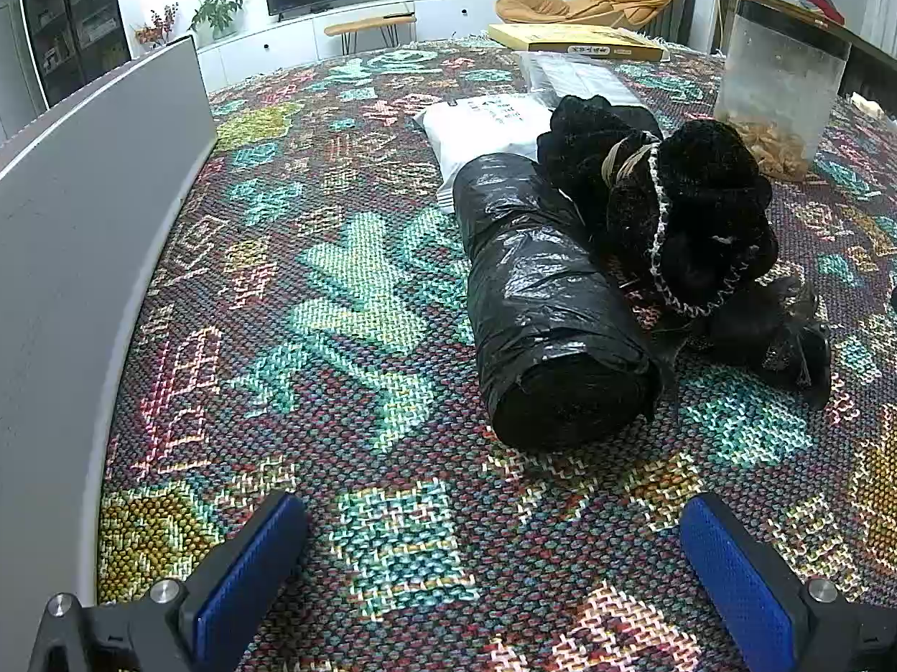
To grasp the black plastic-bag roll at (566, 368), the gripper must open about 4 cm.
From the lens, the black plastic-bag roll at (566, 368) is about 9 cm away.
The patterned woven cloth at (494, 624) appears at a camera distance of 9 cm.
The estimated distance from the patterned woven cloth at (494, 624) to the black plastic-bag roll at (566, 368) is 6 cm.
